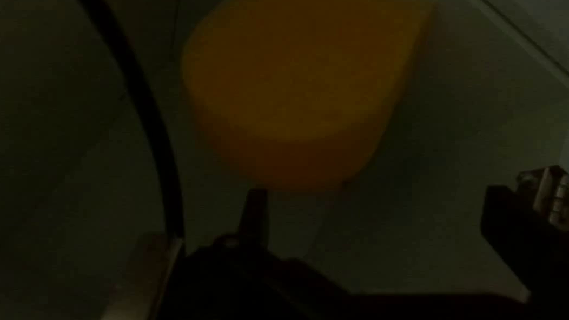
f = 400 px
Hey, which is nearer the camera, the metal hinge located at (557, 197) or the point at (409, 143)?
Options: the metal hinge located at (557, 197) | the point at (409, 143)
the metal hinge located at (557, 197)
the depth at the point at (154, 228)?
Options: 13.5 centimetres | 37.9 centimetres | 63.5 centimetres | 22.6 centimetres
37.9 centimetres
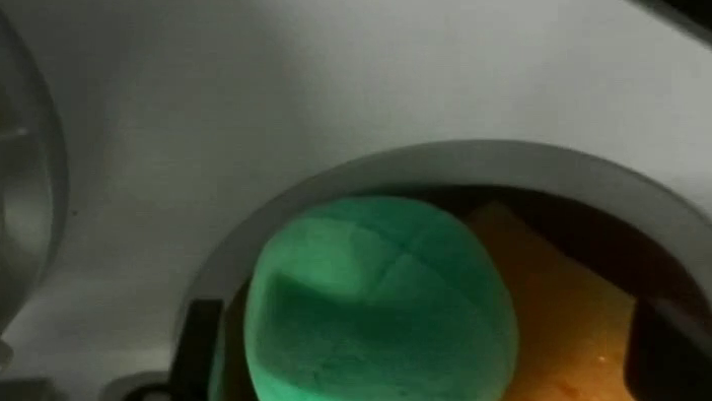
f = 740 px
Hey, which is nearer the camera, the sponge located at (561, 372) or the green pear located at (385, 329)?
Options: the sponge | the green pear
the green pear
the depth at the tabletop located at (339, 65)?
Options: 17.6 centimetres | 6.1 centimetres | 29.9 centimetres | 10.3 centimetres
17.6 centimetres
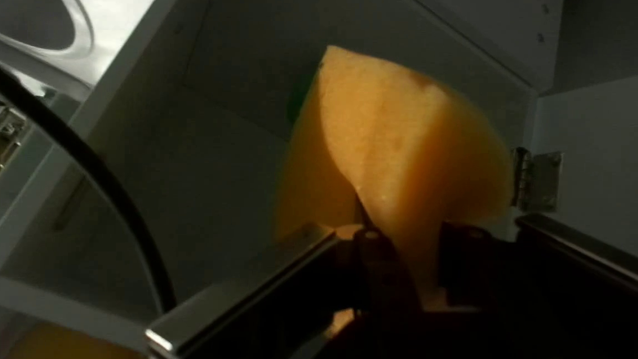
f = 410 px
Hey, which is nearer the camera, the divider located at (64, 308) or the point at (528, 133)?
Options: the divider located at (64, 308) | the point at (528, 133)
the divider located at (64, 308)
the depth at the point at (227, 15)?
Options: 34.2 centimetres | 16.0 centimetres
34.2 centimetres
